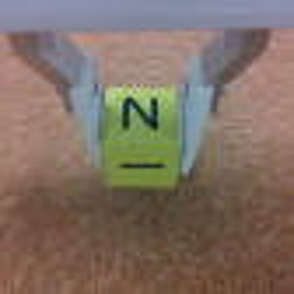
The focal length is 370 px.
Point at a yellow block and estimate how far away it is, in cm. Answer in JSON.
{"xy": [141, 145], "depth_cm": 16.7}
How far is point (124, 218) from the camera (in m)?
0.193
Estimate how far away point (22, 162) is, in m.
0.213
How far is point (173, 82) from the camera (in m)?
0.255
